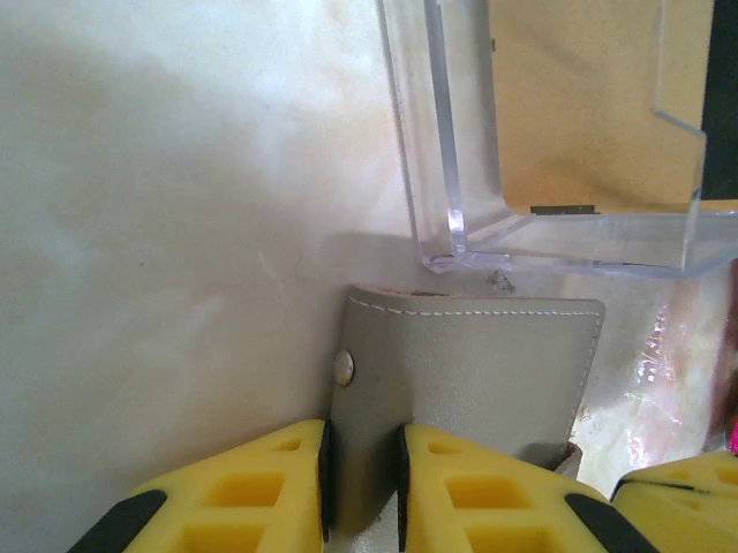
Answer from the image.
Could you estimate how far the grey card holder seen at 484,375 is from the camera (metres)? 0.094 metres
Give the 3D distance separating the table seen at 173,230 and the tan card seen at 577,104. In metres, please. 0.078 metres
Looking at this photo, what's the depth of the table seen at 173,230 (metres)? 0.069 metres
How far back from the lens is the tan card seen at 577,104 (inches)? 3.4 inches
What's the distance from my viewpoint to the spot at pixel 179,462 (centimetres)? 7.8 centimetres
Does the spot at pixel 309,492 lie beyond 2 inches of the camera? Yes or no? Yes
